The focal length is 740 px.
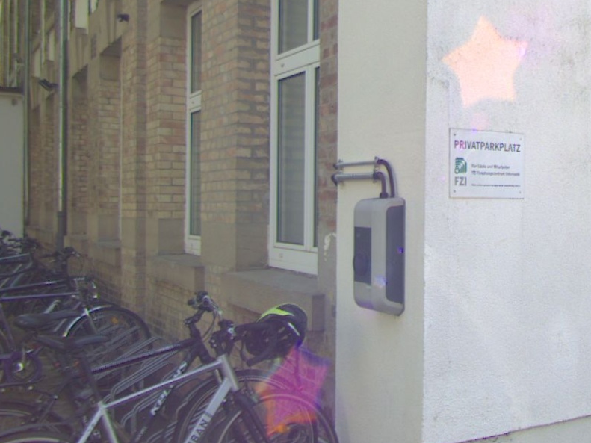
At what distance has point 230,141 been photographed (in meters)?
5.37

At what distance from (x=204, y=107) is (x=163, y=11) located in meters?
1.96

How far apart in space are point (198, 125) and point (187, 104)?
148 cm

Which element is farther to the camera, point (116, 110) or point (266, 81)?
point (116, 110)

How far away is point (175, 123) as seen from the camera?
7369mm

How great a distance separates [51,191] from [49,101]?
1.42m

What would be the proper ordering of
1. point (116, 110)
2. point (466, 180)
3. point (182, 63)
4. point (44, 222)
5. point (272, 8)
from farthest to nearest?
point (44, 222)
point (116, 110)
point (182, 63)
point (272, 8)
point (466, 180)

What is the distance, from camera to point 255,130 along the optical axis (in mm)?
5431

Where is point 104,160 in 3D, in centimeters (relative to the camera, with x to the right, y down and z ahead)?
(-239, -75, 995)

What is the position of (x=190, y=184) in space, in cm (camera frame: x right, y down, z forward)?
(-98, -34, 729)

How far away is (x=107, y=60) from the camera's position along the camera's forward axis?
9.89 m

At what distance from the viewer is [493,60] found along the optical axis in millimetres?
3120

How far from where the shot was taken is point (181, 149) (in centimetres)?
729

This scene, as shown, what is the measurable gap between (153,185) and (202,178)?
156cm

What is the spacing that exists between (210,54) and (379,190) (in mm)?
2842

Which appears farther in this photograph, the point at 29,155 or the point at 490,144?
the point at 29,155

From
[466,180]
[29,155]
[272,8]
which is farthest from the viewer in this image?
[29,155]

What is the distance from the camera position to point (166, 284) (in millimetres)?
6734

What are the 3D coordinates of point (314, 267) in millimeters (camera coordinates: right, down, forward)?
(108, 238, 4070)

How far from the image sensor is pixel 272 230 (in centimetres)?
533

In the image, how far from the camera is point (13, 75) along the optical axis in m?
18.9

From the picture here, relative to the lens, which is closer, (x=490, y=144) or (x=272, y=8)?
(x=490, y=144)

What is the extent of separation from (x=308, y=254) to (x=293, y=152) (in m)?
1.30
